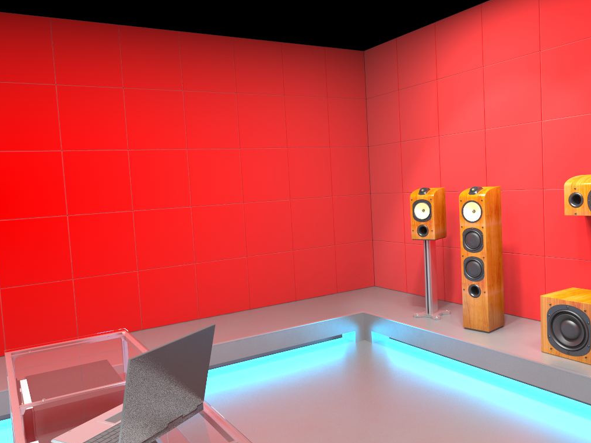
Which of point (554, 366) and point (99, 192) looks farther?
point (99, 192)

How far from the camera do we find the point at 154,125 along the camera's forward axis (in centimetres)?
433

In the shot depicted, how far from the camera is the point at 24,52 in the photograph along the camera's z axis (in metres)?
3.82

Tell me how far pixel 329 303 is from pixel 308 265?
47 centimetres

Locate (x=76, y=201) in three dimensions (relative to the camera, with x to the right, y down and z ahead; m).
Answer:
(-1.71, -0.16, 4.03)

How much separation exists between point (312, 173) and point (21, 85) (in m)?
2.62

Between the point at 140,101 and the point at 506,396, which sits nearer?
the point at 506,396

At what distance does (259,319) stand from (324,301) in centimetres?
80

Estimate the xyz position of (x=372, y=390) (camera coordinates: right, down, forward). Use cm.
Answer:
(51, 112, 343)

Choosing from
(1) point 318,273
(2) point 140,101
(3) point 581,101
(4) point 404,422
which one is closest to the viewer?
(4) point 404,422

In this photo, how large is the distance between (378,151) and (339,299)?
159 centimetres

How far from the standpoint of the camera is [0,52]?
3740 millimetres

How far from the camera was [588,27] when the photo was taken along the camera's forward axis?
344cm

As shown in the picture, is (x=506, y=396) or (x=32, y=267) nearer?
(x=506, y=396)

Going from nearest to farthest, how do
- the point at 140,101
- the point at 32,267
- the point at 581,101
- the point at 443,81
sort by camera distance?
the point at 581,101 → the point at 32,267 → the point at 140,101 → the point at 443,81

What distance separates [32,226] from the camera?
388 centimetres

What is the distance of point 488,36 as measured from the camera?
4.11 metres

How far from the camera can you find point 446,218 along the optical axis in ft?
15.2

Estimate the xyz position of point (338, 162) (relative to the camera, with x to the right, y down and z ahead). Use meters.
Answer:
(0.45, -0.61, 5.31)

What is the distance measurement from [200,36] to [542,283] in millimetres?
3452

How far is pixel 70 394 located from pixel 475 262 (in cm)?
284

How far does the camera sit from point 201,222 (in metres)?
4.57

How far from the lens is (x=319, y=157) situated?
17.0 feet
